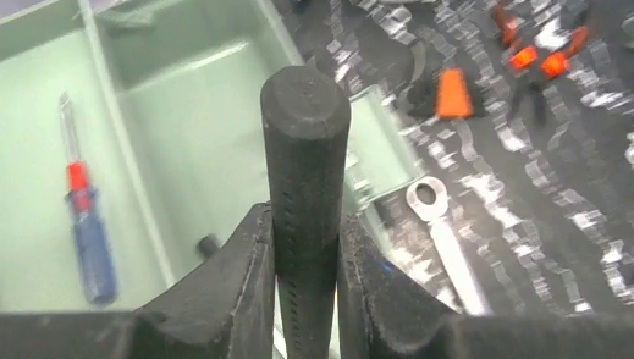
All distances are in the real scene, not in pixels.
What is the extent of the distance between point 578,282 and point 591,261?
24 millimetres

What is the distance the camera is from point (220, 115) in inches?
21.44

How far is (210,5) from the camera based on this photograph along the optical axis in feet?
1.663

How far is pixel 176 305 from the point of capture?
8.2cm

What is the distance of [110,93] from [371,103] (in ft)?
0.676

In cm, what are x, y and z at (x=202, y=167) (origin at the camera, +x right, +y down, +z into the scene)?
(-11.4, -1.2, 52.7)

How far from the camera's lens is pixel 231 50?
563mm

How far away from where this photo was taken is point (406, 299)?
0.084 meters

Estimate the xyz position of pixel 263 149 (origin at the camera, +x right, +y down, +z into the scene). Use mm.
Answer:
(-54, -30, 530)

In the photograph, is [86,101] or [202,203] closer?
[86,101]

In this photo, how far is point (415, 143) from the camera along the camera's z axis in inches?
20.94

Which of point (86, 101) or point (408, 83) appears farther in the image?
point (408, 83)

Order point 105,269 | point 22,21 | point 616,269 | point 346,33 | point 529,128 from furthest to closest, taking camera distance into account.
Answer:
point 346,33, point 529,128, point 616,269, point 22,21, point 105,269

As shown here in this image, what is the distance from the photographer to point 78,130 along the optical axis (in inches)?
16.03

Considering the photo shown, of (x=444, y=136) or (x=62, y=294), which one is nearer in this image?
(x=62, y=294)

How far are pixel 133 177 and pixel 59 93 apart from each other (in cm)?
12.3

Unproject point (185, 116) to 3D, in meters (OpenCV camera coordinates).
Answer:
(-0.137, -0.066, 0.545)

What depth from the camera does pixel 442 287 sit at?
19.21 inches

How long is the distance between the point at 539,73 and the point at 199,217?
0.379 m

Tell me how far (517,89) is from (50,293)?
465 millimetres

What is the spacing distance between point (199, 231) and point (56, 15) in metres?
0.225

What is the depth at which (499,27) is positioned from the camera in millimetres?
569

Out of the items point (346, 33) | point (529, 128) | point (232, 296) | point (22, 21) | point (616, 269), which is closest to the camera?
point (232, 296)
